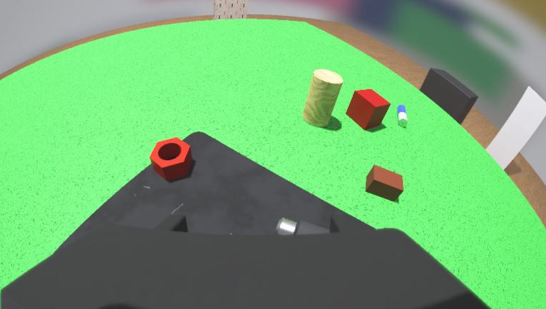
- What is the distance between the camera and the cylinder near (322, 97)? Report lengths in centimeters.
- 23.0 cm.
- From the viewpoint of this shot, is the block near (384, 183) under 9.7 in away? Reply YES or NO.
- YES.
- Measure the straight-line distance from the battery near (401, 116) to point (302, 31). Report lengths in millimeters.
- 454 mm.
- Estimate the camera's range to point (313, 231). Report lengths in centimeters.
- 14.1 cm.
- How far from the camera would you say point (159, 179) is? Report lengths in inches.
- 6.9 in.
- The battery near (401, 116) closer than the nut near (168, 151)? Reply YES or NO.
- NO.
